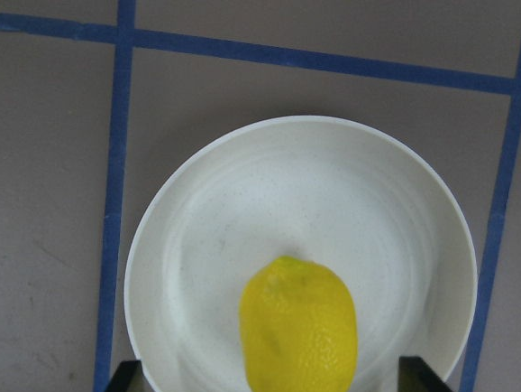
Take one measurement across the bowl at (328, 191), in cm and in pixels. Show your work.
Physical size ≈ 19.5 cm
Edge pixels: (125, 274), (476, 274)
Size in the image = 476 − 125 = 351 px
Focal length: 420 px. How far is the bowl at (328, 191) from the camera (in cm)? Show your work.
Distance from the camera = focal length × physical size / size in the image = 420 × 19.5 / 351 = 23.3 cm
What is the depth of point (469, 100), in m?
0.25
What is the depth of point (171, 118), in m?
0.24
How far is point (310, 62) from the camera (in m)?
0.24
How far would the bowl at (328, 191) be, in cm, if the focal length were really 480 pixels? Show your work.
Distance from the camera = focal length × physical size / size in the image = 480 × 19.5 / 351 = 26.7 cm
